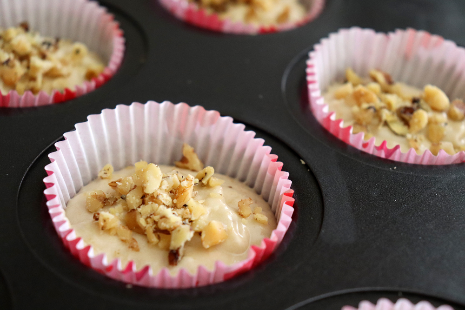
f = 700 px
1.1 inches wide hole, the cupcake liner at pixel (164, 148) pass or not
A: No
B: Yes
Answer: A
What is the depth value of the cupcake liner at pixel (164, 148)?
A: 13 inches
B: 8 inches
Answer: B
